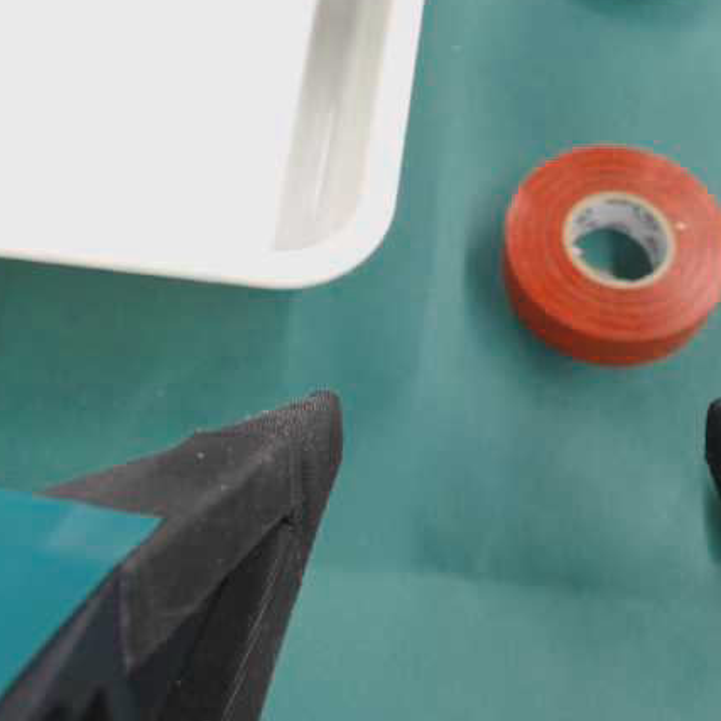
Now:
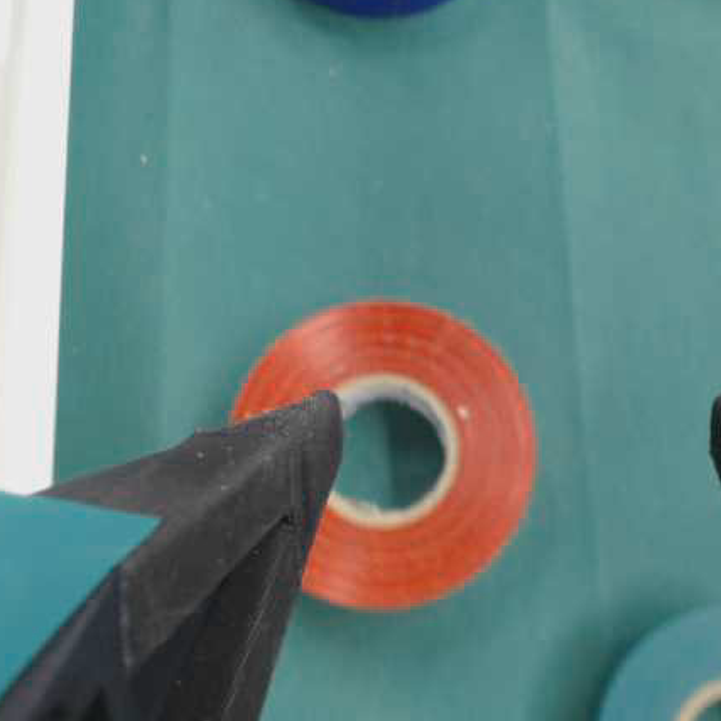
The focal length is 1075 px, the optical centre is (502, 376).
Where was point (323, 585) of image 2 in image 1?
[566, 318]
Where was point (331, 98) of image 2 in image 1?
[591, 33]
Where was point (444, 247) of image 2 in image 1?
[666, 139]
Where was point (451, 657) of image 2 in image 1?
[647, 408]
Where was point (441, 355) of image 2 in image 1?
[667, 186]
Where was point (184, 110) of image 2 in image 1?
[485, 23]
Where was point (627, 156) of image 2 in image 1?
out of view
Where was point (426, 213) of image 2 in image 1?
[654, 115]
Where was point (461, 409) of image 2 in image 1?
[679, 223]
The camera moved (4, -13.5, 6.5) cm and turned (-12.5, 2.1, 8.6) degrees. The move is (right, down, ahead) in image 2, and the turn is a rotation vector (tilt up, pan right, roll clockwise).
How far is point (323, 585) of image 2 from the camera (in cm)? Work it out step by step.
Same point in image 1: (566, 318)
Lens distortion: small
Without the rotation = (566, 318) rotated by (12.5, -2.1, -8.6) degrees = (500, 71)
Shift in y = 71 - 585 = -514 px
Pixels from centre = 71 - 376 = -305 px
Depth = (focal length * move down - pixels from centre * move ahead) / shift = (1075 * (-13.5) - (-305) * 6.5) / (-514) = (-14512.5 - (-1982.5)) / (-514) = -12530 / (-514) = 24.4 cm
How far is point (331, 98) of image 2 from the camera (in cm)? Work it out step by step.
Same point in image 1: (591, 33)
Lens distortion: small
Without the rotation = (591, 33) rotated by (12.5, -2.1, -8.6) degrees = (482, -256)
Shift in y = -256 - 98 = -354 px
Pixels from centre = -256 - 376 = -632 px
Depth = (focal length * move down - pixels from centre * move ahead) / shift = (1075 * (-13.5) - (-632) * 6.5) / (-354) = (-14512.5 - (-4108)) / (-354) = -10404.5 / (-354) = 29.4 cm
